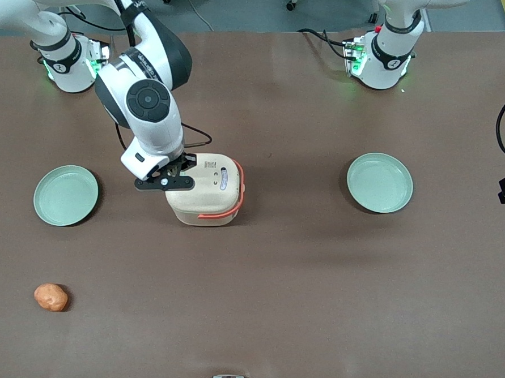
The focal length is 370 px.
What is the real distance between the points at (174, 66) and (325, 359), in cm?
80.8
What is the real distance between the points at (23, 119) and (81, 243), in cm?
50.0
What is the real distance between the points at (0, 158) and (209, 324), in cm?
85.9
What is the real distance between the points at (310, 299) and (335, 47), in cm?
88.7
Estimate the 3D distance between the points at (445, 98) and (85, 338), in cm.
135.7
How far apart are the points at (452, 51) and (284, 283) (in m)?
1.05
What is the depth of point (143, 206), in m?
1.14
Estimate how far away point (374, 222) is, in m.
1.11
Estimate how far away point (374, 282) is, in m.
1.05
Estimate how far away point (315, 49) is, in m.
1.34
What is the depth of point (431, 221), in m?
1.11
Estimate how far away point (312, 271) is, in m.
1.06
